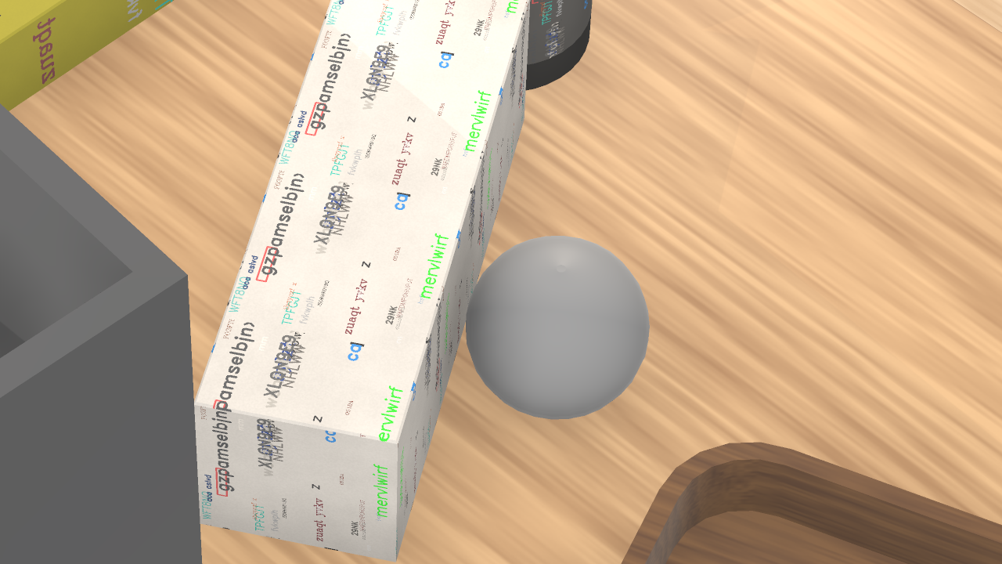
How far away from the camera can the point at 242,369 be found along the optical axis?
4.537 feet

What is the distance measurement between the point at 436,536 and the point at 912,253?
0.739 feet

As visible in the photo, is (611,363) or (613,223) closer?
(611,363)

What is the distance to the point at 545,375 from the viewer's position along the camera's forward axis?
141.9 centimetres

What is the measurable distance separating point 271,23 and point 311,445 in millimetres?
263

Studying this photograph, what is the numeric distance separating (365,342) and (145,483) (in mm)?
140

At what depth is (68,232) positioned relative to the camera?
4.067 ft

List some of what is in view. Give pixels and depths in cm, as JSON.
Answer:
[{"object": "ball", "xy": [557, 327], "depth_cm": 141.4}]

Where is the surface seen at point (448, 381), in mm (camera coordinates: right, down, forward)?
(-19, 37, 1471)

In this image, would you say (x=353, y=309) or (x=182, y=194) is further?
(x=182, y=194)

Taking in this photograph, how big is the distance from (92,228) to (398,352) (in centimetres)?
19.0

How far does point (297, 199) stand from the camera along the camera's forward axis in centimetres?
143.3

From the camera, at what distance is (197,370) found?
147.2 centimetres

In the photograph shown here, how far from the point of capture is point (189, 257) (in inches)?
59.31

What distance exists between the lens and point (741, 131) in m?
1.55

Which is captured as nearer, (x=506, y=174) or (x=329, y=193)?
(x=329, y=193)

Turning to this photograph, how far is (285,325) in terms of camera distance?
1396mm

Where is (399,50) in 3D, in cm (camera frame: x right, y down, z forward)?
(-3.8, -8.6, 148.0)
